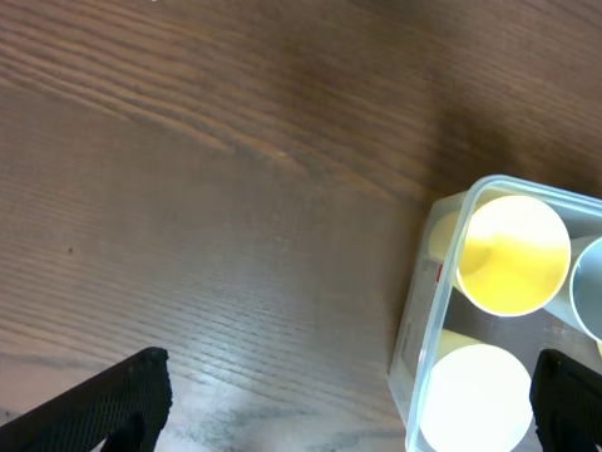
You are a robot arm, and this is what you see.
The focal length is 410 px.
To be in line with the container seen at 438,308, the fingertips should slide 5.5 cm to the right.
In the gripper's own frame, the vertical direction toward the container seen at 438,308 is down.
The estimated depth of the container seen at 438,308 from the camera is 24.1 cm.
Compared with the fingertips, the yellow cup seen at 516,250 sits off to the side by 12.6 cm to the right.
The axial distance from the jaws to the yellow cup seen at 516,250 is 19.3 cm.
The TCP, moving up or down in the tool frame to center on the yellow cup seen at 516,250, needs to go 7.6 cm down.
